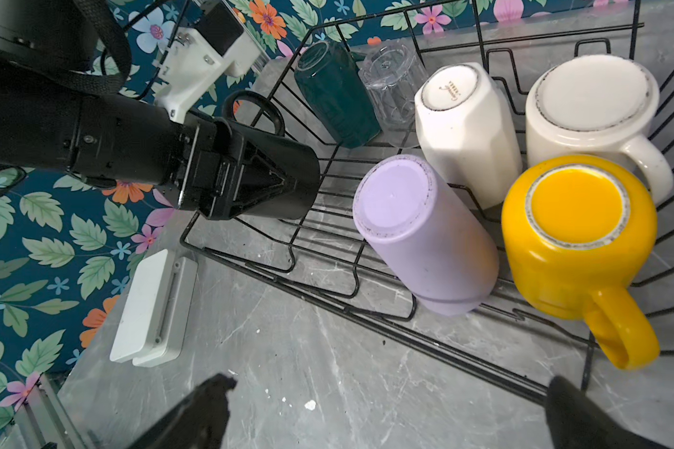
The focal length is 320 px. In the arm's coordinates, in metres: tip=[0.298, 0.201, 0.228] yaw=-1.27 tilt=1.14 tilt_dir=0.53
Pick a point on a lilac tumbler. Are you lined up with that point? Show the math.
Lilac tumbler: pixel (416, 224)
Going straight down, the gripper lands at: (502, 429)
Error right in the image ≈ -0.002 m
Error up in the image ≈ 0.088 m
Image right, in the arm's axes = (cos(yaw), sin(yaw)) = (cos(-1.27), sin(-1.27)) = (0.296, -0.955)
Image up, in the arm's axes = (-sin(yaw), cos(yaw)) = (0.955, 0.296)
Move = error right × image right + error up × image up = -0.002 × (0.296, -0.955) + 0.088 × (0.955, 0.296) = (0.083, 0.028) m
Goal = tip + move = (0.298, 0.201) + (0.083, 0.028) = (0.381, 0.229) m
Length of the move = √(0.083² + 0.028²) = 0.088 m
Lined up (within 0.02 m)? 0.088 ≥ 0.02, so no
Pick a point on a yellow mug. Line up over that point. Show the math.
Yellow mug: pixel (578, 216)
Going straight down, the gripper lands at: (502, 429)
Error right in the image ≈ 0.081 m
Error up in the image ≈ 0.086 m
Image right, in the arm's axes = (cos(yaw), sin(yaw)) = (cos(-1.27), sin(-1.27)) = (0.296, -0.955)
Image up, in the arm's axes = (-sin(yaw), cos(yaw)) = (0.955, 0.296)
Move = error right × image right + error up × image up = 0.081 × (0.296, -0.955) + 0.086 × (0.955, 0.296) = (0.106, -0.052) m
Goal = tip + move = (0.298, 0.201) + (0.106, -0.052) = (0.404, 0.149) m
Length of the move = √(0.106² + (-0.052)²) = 0.118 m
Lined up to begin with (within 0.02 m)? 0.118 ≥ 0.02, so no
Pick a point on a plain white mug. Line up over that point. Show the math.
Plain white mug: pixel (595, 99)
Going straight down, the gripper lands at: (502, 429)
Error right in the image ≈ 0.122 m
Error up in the image ≈ 0.176 m
Image right, in the arm's axes = (cos(yaw), sin(yaw)) = (cos(-1.27), sin(-1.27)) = (0.296, -0.955)
Image up, in the arm's axes = (-sin(yaw), cos(yaw)) = (0.955, 0.296)
Move = error right × image right + error up × image up = 0.122 × (0.296, -0.955) + 0.176 × (0.955, 0.296) = (0.204, -0.064) m
Goal = tip + move = (0.298, 0.201) + (0.204, -0.064) = (0.502, 0.137) m
Length of the move = √(0.204² + (-0.064)²) = 0.214 m
Lined up to begin with (within 0.02 m)? 0.214 ≥ 0.02, so no
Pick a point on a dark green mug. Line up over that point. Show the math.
Dark green mug: pixel (330, 85)
Going straight down, the gripper lands at: (502, 429)
Error right in the image ≈ -0.101 m
Error up in the image ≈ 0.313 m
Image right, in the arm's axes = (cos(yaw), sin(yaw)) = (cos(-1.27), sin(-1.27)) = (0.296, -0.955)
Image up, in the arm's axes = (-sin(yaw), cos(yaw)) = (0.955, 0.296)
Move = error right × image right + error up × image up = -0.101 × (0.296, -0.955) + 0.313 × (0.955, 0.296) = (0.269, 0.189) m
Goal = tip + move = (0.298, 0.201) + (0.269, 0.189) = (0.567, 0.390) m
Length of the move = √(0.269² + 0.189²) = 0.329 m
Lined up to begin with (within 0.02 m)? 0.329 ≥ 0.02, so no
